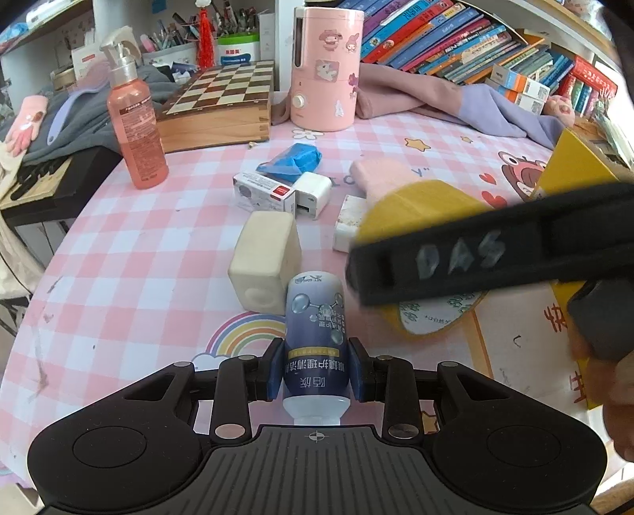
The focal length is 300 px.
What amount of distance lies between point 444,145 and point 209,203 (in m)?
0.31

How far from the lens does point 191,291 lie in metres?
0.19

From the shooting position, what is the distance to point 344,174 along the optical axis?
0.28 m

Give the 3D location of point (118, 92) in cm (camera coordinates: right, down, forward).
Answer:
(-17.6, -16.0, 17.9)

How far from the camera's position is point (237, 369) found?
0.297ft

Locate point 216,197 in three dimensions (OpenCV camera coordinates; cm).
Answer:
(-9.3, -7.0, 25.2)

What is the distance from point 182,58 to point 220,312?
0.62m

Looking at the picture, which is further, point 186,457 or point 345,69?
point 345,69

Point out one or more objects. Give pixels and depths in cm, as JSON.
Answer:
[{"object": "chessboard box", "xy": [216, 107], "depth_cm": 28.0}]

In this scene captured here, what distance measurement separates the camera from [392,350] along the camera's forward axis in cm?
17.2

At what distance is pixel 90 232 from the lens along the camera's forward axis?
8.73 inches

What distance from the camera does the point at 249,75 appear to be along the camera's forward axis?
36.8cm

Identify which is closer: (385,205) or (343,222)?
(385,205)

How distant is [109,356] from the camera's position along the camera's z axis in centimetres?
15.4

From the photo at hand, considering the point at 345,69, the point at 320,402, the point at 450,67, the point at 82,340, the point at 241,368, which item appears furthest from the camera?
the point at 450,67

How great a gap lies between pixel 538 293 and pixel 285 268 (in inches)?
8.38

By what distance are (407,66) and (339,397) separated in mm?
608

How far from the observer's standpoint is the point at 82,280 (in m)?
0.19
